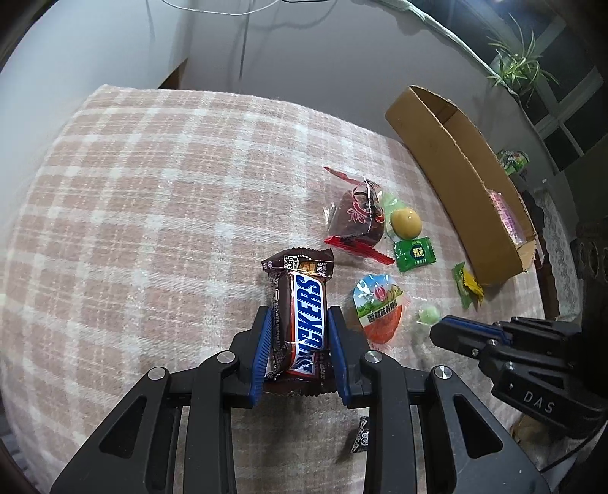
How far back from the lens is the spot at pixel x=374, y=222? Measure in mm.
142mm
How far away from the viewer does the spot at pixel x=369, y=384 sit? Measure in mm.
69mm
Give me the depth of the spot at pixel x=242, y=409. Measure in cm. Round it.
11cm
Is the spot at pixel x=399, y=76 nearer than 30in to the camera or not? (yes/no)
Yes
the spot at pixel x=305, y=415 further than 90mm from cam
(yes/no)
Yes
